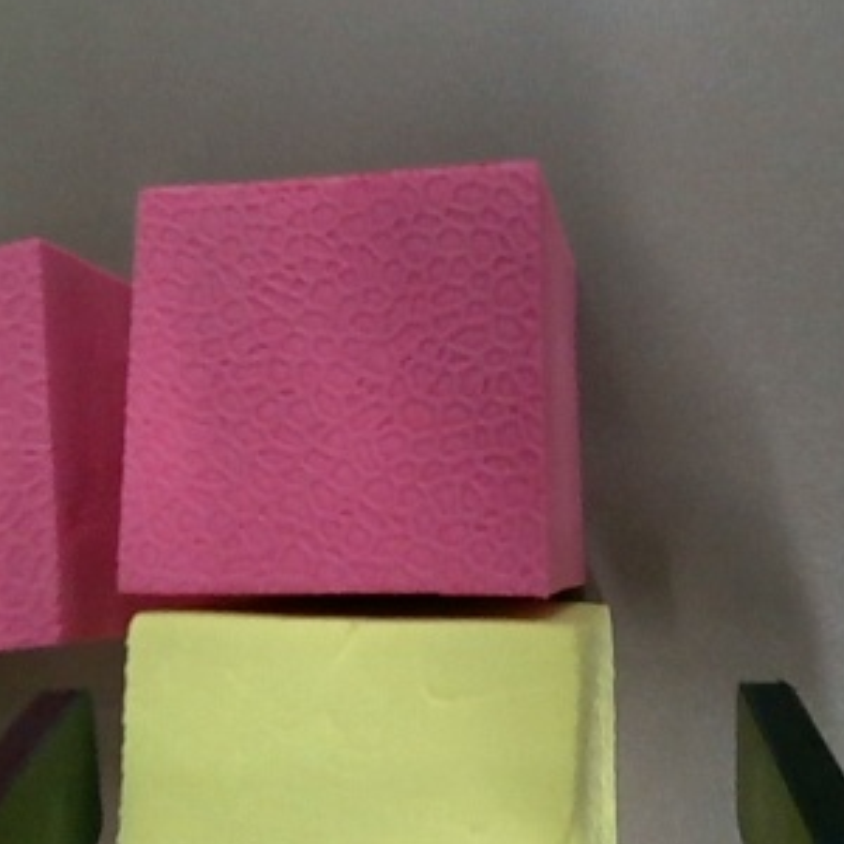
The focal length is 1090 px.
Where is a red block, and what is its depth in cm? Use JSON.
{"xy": [350, 386], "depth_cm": 15.0}
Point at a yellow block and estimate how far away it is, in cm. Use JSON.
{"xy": [367, 783], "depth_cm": 13.6}
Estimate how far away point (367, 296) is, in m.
0.152
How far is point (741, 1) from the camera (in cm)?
21.7
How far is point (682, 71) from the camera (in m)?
0.216
